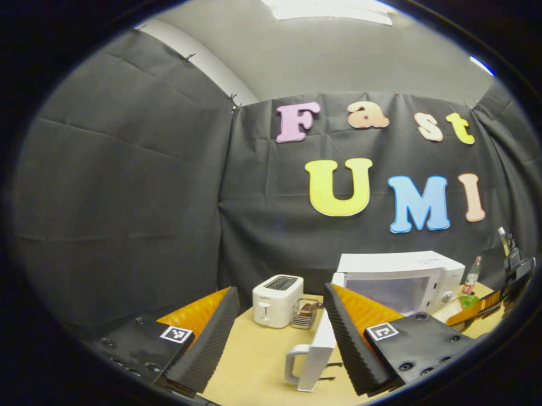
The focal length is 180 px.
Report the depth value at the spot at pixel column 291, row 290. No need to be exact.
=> 55 centimetres.
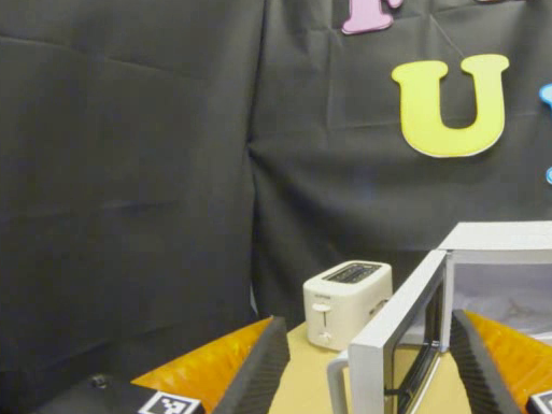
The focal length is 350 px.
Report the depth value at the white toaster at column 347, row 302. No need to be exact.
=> 64 centimetres.
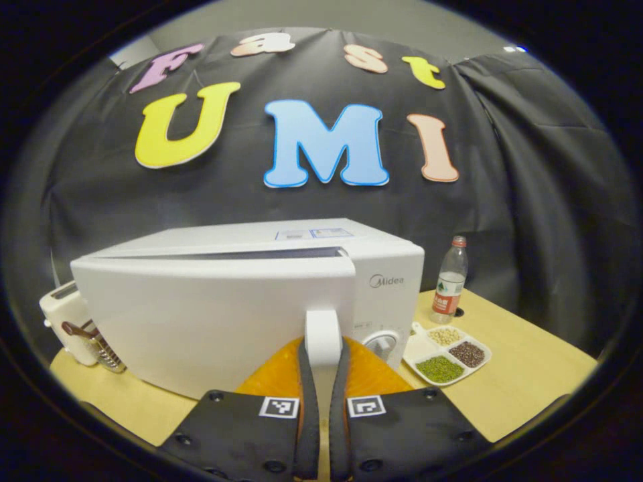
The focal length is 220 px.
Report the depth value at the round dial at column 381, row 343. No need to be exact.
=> 20 centimetres.
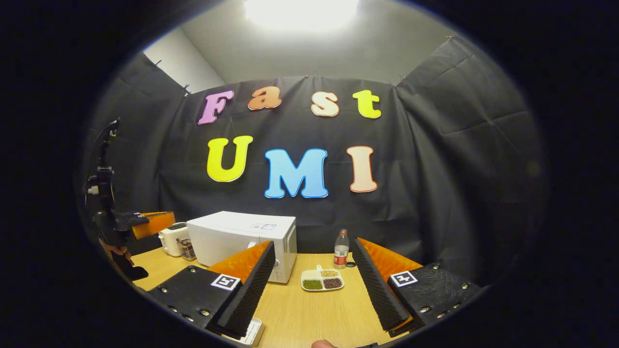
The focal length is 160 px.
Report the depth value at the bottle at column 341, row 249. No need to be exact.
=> 58 centimetres.
